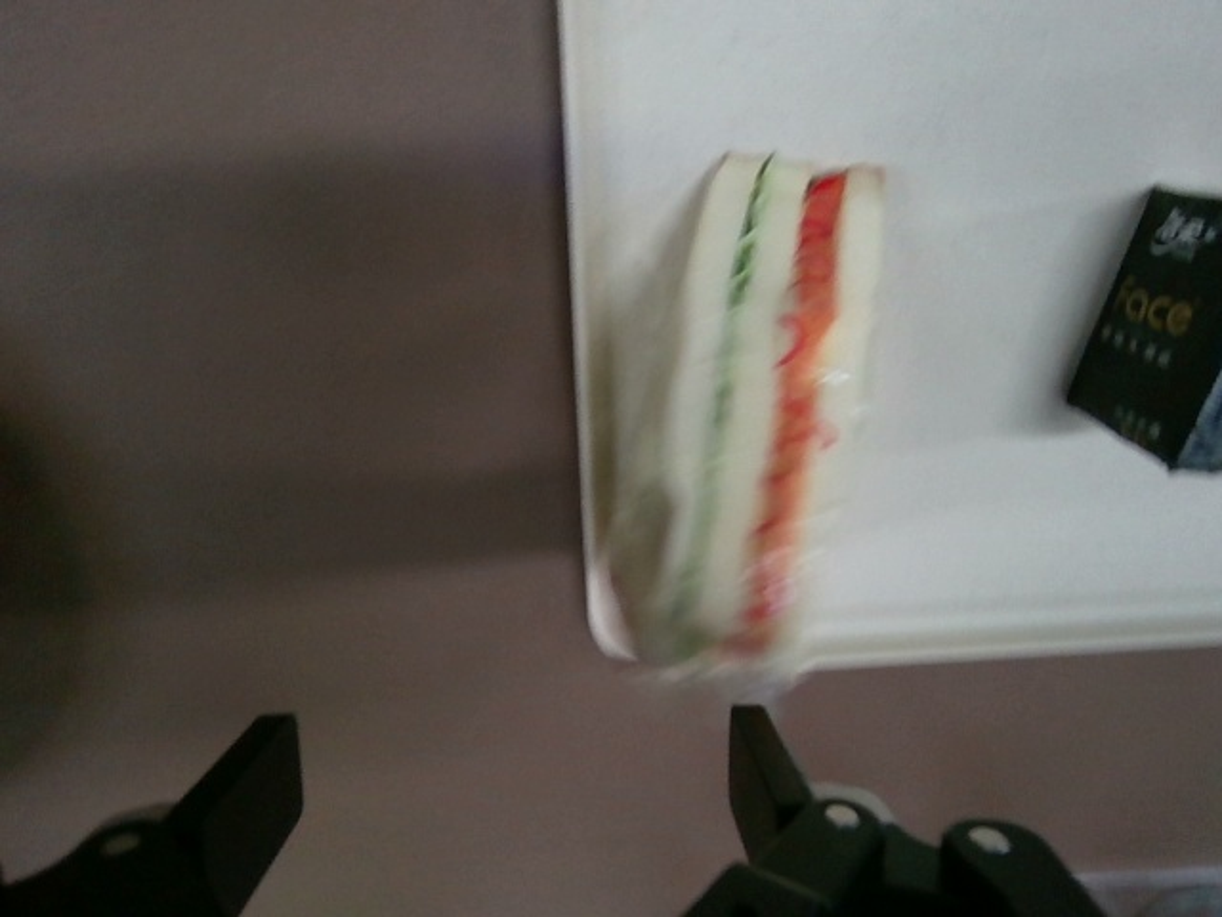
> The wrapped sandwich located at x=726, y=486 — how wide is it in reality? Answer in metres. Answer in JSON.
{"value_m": 0.053}
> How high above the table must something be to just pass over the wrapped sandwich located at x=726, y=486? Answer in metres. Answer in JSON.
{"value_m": 0.092}
